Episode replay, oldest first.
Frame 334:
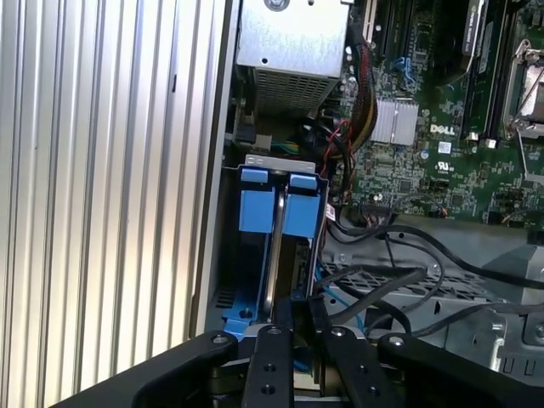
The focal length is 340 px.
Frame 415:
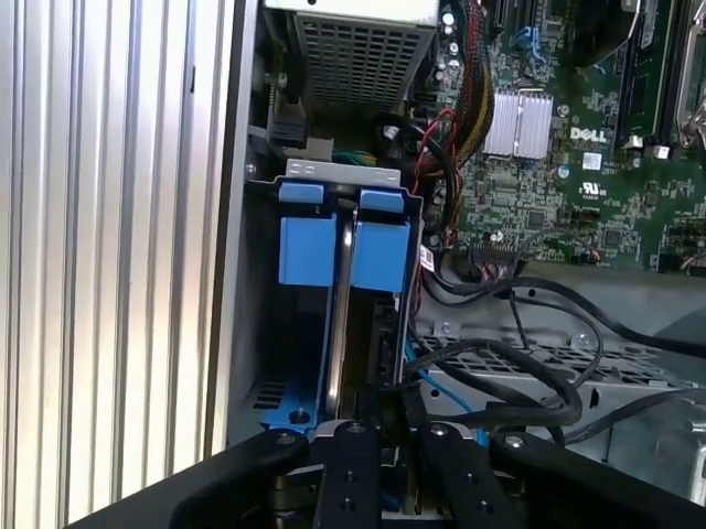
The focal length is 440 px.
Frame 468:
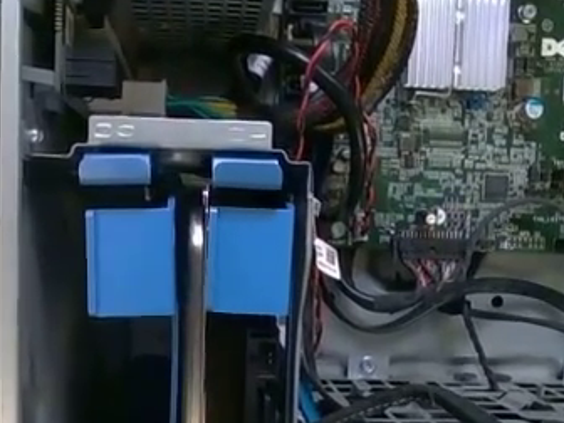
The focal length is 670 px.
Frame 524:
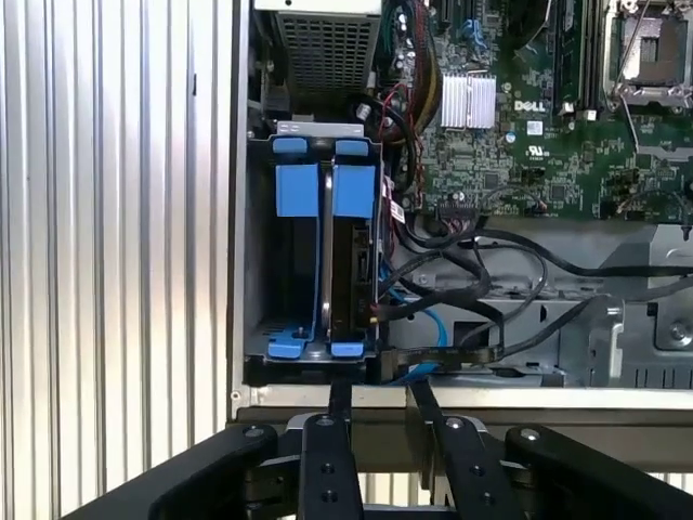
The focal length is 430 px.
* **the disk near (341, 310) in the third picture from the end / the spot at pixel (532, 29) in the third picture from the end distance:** 248 mm
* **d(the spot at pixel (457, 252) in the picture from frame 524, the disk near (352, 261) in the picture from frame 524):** 161 mm
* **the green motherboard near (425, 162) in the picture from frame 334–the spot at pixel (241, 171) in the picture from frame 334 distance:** 232 mm
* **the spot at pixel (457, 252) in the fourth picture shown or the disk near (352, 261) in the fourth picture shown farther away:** the spot at pixel (457, 252) in the fourth picture shown
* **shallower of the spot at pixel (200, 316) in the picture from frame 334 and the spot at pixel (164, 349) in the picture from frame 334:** the spot at pixel (200, 316) in the picture from frame 334
